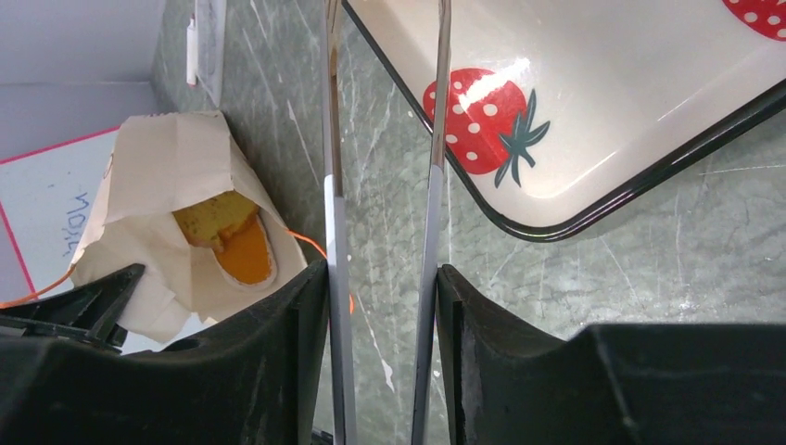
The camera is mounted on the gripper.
### which way to nudge the arm for the tray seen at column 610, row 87, left or right
Right.

### What is the Euclidean distance from the gripper fingertips to the paper bag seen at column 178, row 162?
About 33.6 centimeters.

### gripper pushed 12 centimeters where it points... still short of the tray?
No.

